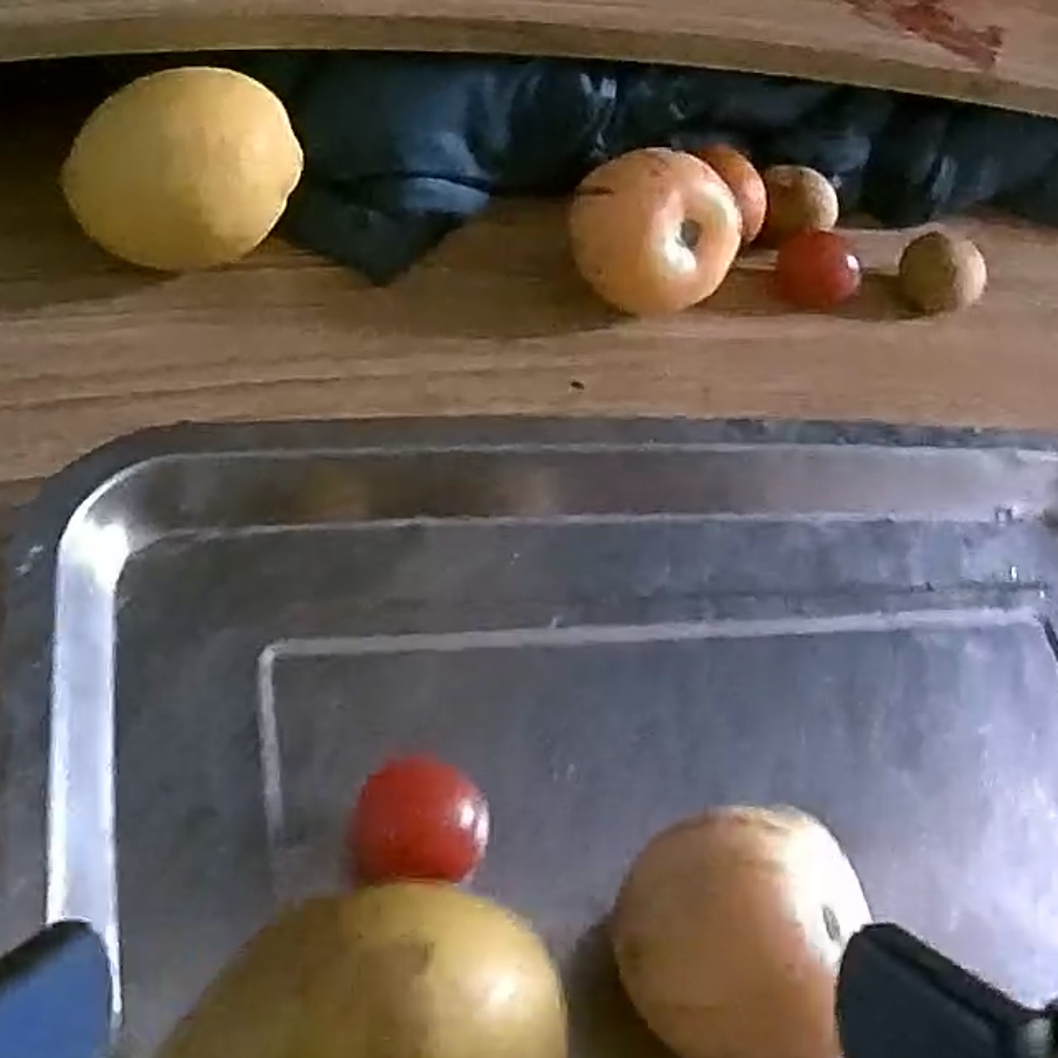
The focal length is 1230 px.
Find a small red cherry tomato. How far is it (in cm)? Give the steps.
Location: (422, 819)
Edge pixels: (352, 821), (487, 818)
Size in the image = √((487 - 352)² + (821 - 818)²) = 135 px
Physical size ≈ 2.5 cm
Depth = focal length · physical size / size in the image = 1230 · 2.5 / 135 = 22.8 cm
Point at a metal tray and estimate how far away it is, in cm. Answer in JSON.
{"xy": [962, 647], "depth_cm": 29.0}
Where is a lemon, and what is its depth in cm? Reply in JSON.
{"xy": [182, 169], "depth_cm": 29.3}
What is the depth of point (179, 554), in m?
0.271
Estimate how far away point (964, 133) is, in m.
0.364
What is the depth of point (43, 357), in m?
0.302
